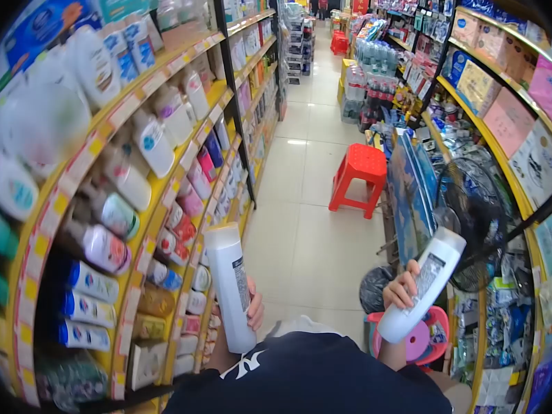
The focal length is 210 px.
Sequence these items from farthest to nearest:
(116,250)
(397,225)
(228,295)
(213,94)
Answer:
1. (397,225)
2. (213,94)
3. (116,250)
4. (228,295)

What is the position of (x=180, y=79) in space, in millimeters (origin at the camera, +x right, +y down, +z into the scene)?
(-302, -409, 535)

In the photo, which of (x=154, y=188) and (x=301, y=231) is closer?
(x=154, y=188)

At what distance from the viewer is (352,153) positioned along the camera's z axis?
53.34 inches

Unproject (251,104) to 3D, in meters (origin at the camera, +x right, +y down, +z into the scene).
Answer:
(-0.149, -0.638, 1.201)

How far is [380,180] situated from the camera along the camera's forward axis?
124.0cm

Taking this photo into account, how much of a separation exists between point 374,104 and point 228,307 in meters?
2.297

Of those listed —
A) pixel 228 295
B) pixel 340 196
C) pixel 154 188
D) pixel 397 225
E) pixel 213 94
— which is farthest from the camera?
pixel 340 196

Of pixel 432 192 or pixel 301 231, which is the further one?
pixel 301 231

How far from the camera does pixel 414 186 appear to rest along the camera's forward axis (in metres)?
1.003

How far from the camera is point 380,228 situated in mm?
1552

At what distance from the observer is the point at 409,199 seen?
1072 mm

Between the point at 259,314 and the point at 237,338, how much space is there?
0.054 metres

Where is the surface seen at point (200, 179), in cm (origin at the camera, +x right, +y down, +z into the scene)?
(-28.1, -10.3, 74.7)

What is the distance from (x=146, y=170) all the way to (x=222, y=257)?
446mm

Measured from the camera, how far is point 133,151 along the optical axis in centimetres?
47.6

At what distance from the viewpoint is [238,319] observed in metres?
0.269

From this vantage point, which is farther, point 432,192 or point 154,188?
point 432,192

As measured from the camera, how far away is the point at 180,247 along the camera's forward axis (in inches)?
25.13

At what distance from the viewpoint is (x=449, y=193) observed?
963mm

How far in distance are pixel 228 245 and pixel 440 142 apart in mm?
1503

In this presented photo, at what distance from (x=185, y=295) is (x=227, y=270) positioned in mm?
502

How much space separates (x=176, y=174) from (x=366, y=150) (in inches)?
50.25
